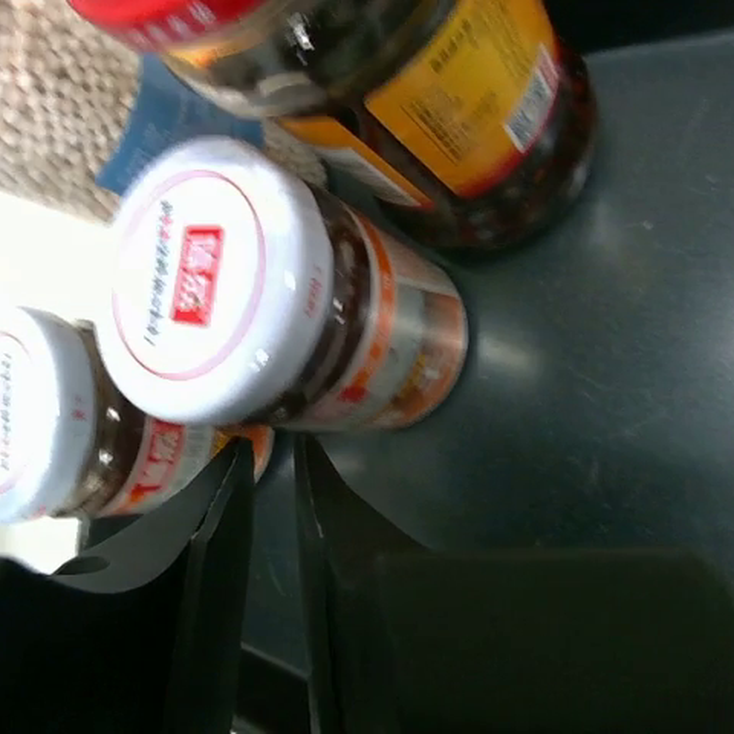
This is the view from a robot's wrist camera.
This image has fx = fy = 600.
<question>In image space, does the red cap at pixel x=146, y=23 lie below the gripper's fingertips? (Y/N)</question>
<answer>N</answer>
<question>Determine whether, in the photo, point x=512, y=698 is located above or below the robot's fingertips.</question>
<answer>below</answer>
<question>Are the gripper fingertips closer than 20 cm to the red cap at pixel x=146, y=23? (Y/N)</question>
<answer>Y</answer>
